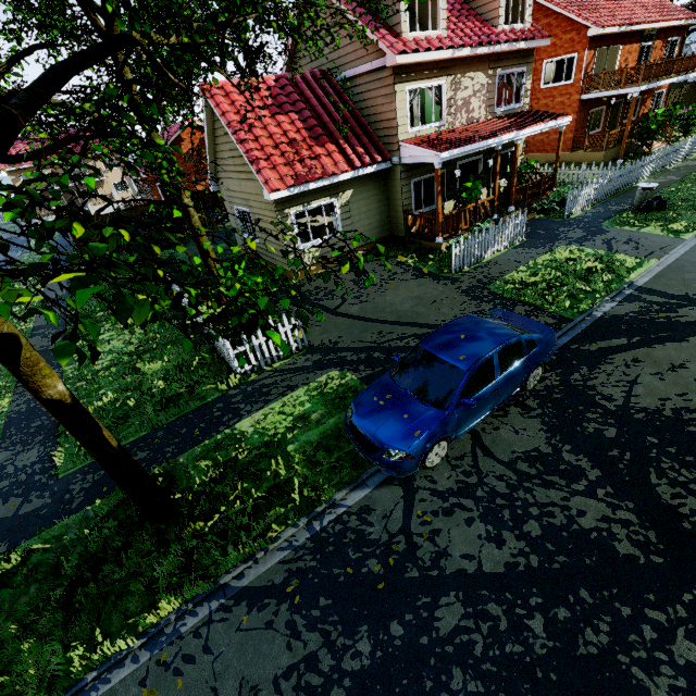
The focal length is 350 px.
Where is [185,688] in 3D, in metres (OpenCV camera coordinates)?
(-1.88, 3.94, 4.02)

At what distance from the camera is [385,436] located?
5.60m

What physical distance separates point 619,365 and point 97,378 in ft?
42.4

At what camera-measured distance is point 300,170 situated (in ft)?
38.7

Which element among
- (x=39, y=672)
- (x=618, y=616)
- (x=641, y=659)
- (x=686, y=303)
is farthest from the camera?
(x=686, y=303)

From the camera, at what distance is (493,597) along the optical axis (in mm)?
4270

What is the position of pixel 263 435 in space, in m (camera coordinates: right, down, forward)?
(-1.72, 1.78, 7.09)

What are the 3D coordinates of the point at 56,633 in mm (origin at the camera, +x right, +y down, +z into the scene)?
(-3802, 3717, 4531)

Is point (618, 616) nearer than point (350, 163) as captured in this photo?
Yes

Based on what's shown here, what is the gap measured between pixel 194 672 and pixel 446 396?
528 centimetres

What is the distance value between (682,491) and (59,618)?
29.2ft

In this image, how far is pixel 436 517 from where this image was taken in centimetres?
521

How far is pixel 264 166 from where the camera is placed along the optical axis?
11.4 meters

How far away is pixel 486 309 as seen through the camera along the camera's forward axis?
974 cm

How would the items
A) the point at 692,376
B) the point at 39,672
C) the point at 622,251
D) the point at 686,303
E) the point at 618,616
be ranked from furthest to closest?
1. the point at 622,251
2. the point at 686,303
3. the point at 692,376
4. the point at 39,672
5. the point at 618,616

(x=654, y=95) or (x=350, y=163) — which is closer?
(x=350, y=163)

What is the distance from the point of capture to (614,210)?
1466 centimetres

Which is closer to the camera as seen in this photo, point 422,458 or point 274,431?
point 422,458

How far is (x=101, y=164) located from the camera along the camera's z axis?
4838 cm

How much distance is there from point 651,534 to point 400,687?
12.2ft

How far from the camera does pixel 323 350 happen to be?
9.27 metres

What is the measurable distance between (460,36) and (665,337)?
40.3 feet

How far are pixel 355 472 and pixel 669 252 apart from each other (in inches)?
487
